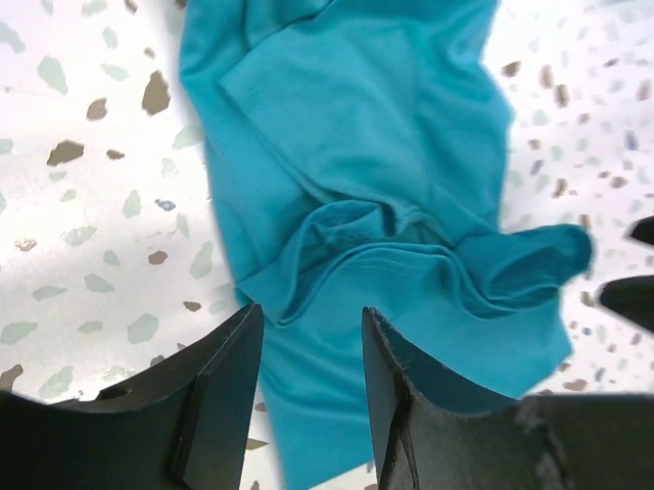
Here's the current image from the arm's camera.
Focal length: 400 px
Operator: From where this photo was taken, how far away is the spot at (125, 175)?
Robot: 225mm
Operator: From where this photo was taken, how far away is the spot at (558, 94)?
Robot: 347mm
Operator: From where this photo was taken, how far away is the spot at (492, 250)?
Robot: 263mm
